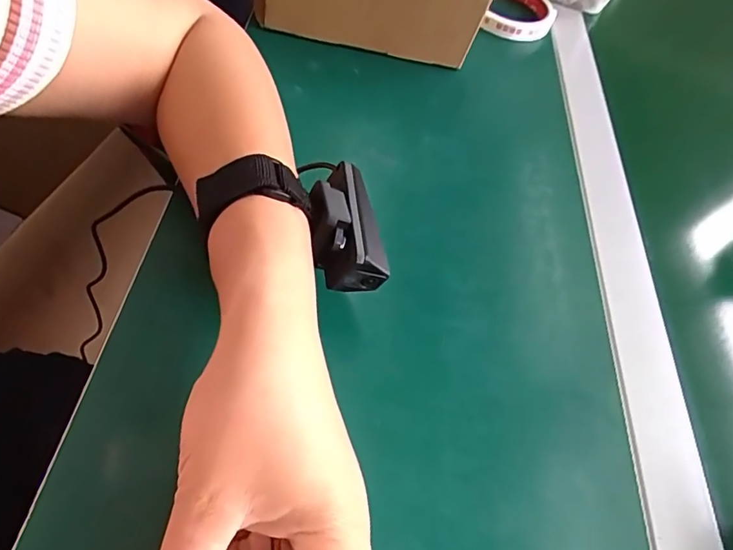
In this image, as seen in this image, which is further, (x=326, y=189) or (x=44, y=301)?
(x=44, y=301)

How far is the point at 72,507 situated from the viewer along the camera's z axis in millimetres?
219

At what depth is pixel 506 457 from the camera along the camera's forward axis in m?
0.273

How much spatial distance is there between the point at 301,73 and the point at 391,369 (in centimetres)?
26.9

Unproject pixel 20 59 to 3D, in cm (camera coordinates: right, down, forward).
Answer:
(-16.2, -10.1, 21.4)

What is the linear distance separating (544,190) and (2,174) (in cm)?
99.8

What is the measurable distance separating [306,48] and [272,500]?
39.0cm

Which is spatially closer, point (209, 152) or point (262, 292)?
point (262, 292)

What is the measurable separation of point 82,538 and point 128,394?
2.69 inches

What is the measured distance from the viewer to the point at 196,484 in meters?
0.164

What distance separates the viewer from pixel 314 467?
171 millimetres

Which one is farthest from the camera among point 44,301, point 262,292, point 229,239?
point 44,301

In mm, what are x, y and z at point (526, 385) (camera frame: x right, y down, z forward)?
(95, 66, 300)

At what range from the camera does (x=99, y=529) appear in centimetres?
21.9

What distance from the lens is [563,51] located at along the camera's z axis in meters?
0.570

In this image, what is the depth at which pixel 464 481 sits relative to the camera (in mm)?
258

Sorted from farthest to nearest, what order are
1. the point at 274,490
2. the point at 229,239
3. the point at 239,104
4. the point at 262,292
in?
1. the point at 239,104
2. the point at 229,239
3. the point at 262,292
4. the point at 274,490

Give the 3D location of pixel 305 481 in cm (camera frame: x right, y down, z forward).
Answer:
(-2.1, 7.2, 16.7)

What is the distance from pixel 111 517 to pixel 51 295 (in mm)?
498

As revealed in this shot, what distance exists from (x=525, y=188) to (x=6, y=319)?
2.141 ft

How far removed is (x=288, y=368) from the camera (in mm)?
184

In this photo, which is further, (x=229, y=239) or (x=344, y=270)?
(x=344, y=270)

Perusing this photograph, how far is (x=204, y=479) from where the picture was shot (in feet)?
0.535
